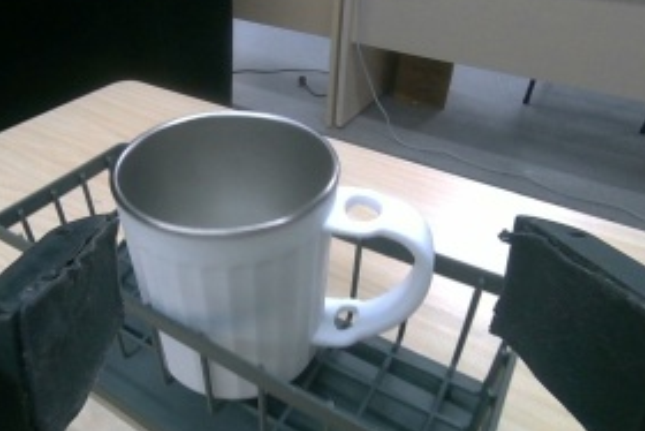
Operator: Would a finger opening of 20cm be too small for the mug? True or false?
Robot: False.
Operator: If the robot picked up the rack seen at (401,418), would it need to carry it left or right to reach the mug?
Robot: Left.
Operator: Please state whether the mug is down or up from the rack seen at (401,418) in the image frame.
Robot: Up.
